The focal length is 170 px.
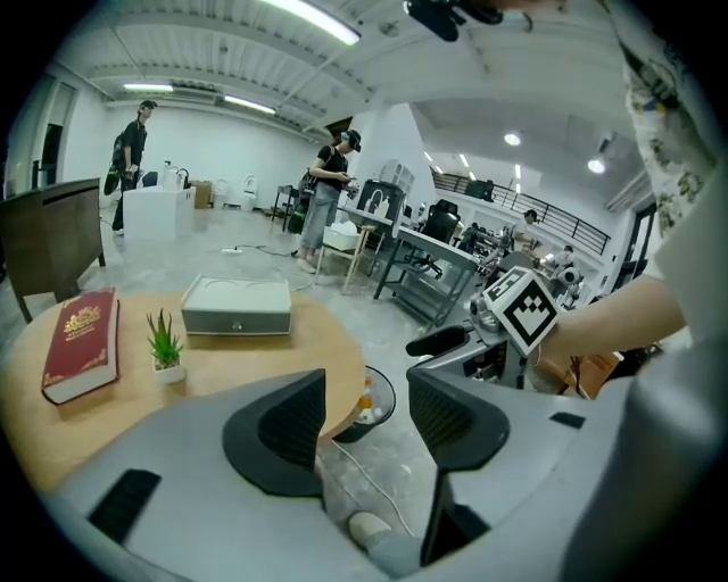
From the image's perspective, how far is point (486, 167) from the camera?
521.1cm

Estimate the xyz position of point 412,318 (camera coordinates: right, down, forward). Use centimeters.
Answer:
(44.0, 31.0, 170.4)

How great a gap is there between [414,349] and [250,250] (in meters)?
2.226

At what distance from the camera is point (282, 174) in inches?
164.17

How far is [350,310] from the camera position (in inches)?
57.31

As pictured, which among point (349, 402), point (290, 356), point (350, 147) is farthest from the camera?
point (350, 147)

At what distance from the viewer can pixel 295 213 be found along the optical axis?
1.706 m

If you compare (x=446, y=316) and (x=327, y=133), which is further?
(x=327, y=133)

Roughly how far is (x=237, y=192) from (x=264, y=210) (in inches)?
36.45

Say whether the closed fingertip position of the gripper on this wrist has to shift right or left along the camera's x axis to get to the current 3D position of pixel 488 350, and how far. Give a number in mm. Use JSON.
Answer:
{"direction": "right", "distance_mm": 123}

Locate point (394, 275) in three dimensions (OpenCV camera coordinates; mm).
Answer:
(354, -185, 2408)

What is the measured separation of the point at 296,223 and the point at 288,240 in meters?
1.058

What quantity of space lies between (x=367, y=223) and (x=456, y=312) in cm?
140.2

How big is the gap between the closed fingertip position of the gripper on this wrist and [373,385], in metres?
0.611

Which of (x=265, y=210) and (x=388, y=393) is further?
(x=265, y=210)

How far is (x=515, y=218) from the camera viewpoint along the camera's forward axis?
15.989ft

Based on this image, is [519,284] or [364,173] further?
[364,173]

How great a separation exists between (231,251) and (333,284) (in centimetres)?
121.8

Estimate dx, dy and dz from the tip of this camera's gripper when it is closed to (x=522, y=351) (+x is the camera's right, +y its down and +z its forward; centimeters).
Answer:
(15.0, 1.2, 2.6)

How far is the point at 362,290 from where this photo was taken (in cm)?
190.8

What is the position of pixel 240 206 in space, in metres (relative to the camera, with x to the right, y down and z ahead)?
(-3.558, -2.283, 3.810)

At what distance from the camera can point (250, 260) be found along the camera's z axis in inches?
62.72

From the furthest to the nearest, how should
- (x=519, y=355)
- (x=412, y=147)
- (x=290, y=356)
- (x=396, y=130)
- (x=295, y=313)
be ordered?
(x=412, y=147) > (x=396, y=130) > (x=295, y=313) > (x=290, y=356) > (x=519, y=355)

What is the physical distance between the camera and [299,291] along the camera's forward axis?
56.72 inches

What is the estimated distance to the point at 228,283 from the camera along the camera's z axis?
14.20 inches

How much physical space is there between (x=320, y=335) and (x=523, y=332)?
1.379ft

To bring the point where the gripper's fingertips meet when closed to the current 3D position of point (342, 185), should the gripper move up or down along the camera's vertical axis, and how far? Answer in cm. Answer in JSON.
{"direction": "up", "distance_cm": 108.9}
